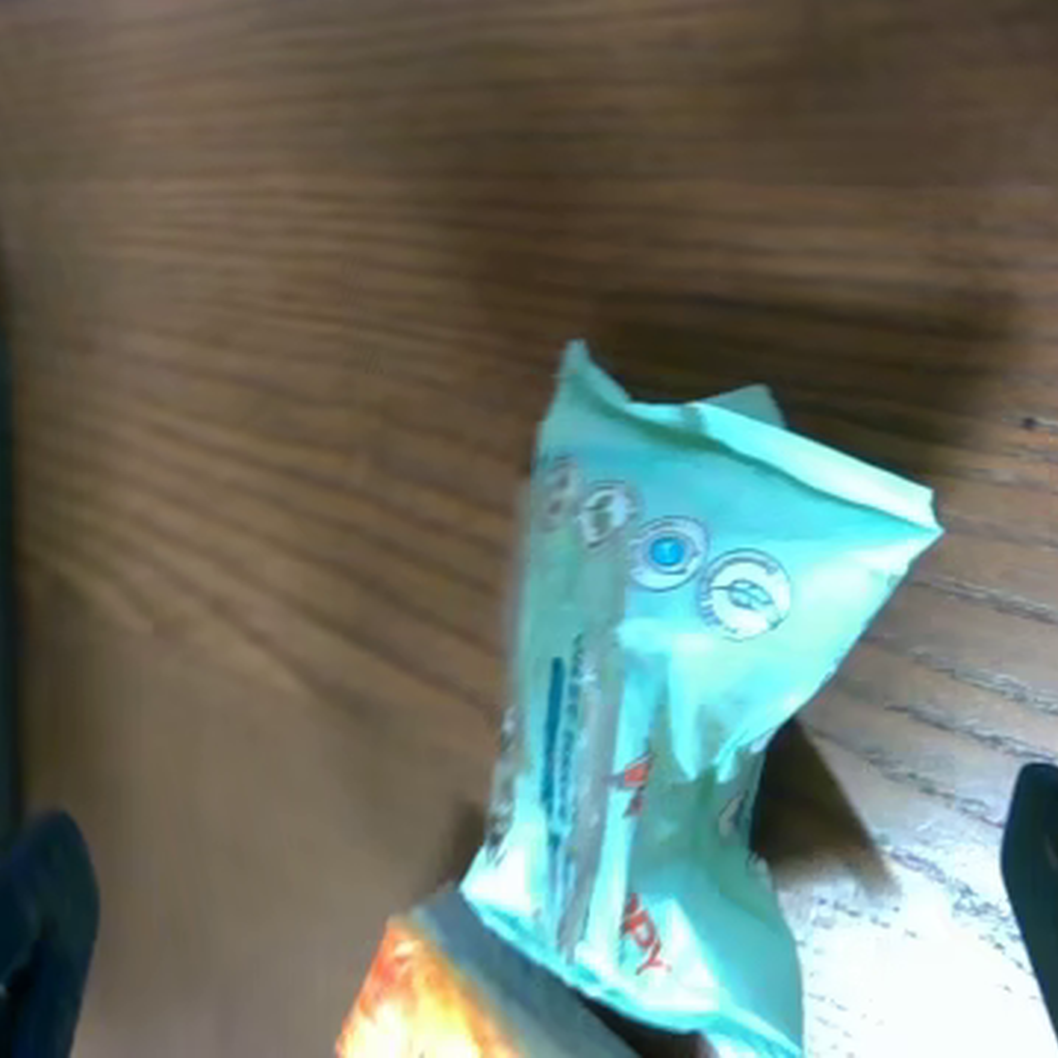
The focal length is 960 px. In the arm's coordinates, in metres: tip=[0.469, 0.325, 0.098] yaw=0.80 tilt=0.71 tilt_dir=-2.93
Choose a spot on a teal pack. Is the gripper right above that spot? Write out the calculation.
Teal pack: pixel (723, 543)
Where the gripper would land: (788, 718)
Offset right in the image ≈ -0.009 m
Offset up in the image ≈ 0.029 m
Image right, in the arm's axes = (cos(yaw), sin(yaw)) = (cos(0.80), sin(0.80)) = (0.697, 0.717)
Image up, in the arm's axes = (-sin(yaw), cos(yaw)) = (-0.717, 0.697)
Move = offset right * image right + offset up * image up = -0.009 * (0.697, 0.717) + 0.029 * (-0.717, 0.697) = (-0.027, 0.014) m
Goal = tip + move = (0.469, 0.325) + (-0.027, 0.014) = (0.442, 0.339) m
Distance to move = sqrt((-0.027)^2 + 0.014^2) = 0.030 m
Lined up (within 0.02 m)? 0.030 >= 0.02, so no
